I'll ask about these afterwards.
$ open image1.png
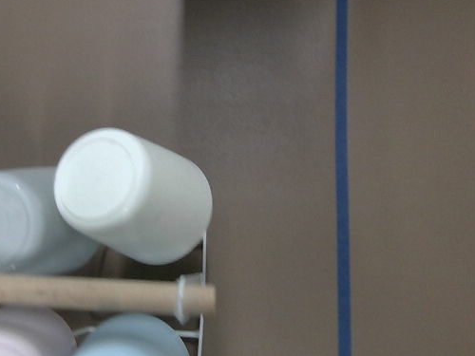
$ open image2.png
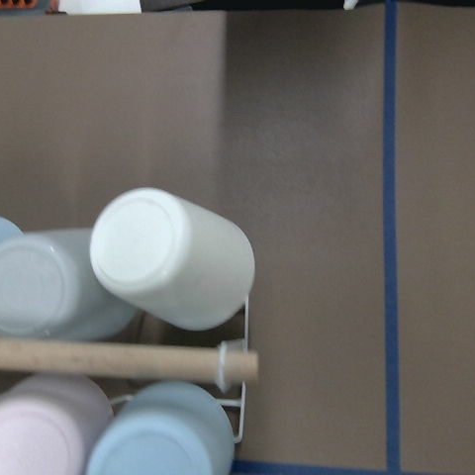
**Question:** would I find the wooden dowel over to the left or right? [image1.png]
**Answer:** Left.

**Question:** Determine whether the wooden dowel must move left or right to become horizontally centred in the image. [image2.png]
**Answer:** Right.

